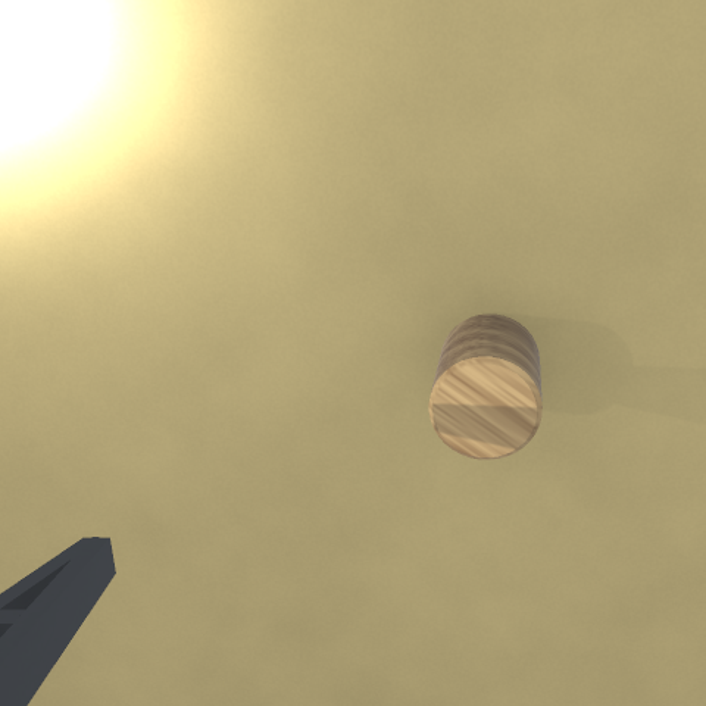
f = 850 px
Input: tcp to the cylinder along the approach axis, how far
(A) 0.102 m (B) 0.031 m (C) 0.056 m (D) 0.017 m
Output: (C)
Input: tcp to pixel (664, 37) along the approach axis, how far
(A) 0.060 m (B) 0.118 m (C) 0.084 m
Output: (C)
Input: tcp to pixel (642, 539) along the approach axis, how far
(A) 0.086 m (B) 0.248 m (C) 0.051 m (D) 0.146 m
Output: (A)
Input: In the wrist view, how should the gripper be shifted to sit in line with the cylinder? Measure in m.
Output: right 0.002 m, up 0.003 m
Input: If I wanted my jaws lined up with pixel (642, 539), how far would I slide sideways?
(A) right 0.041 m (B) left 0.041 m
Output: (A)
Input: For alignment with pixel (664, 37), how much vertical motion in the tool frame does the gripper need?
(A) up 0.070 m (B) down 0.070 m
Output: (A)
